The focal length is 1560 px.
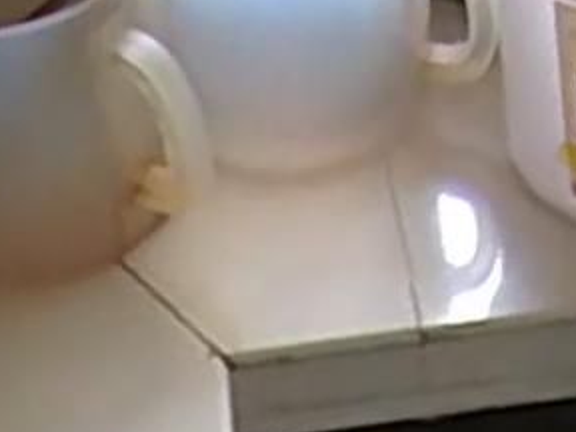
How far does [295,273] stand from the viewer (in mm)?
850

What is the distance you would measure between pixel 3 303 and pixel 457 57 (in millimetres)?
282

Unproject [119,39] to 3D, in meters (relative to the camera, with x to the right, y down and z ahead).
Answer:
(-0.082, -0.086, 0.759)

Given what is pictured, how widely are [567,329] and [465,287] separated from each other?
0.21 meters

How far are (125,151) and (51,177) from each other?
0.136 ft

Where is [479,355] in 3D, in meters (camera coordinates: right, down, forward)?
(0.100, 0.073, 0.821)

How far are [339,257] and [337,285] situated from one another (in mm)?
19

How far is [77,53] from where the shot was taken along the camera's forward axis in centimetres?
74.9

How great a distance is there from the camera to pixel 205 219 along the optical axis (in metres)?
0.85

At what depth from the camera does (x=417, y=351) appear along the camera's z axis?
800 millimetres

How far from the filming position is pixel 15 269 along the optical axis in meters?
0.84

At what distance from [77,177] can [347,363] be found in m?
0.17

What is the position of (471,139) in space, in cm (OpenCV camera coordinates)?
(10.4, -4.4, 88.1)

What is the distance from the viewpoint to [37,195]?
80.8cm

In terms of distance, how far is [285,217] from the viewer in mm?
868

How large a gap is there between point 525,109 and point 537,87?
0.098 ft

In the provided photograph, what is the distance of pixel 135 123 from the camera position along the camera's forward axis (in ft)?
2.62

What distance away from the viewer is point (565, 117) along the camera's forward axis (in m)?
0.79
